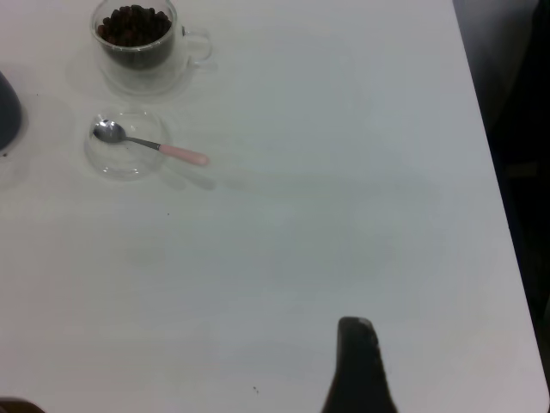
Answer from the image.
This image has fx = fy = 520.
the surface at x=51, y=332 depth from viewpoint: 0.451 metres
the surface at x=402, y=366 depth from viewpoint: 0.451 metres
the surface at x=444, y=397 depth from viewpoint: 0.440 metres
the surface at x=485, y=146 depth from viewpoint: 0.560 metres
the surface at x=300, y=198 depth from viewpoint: 0.523 metres
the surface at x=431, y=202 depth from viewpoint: 0.526 metres
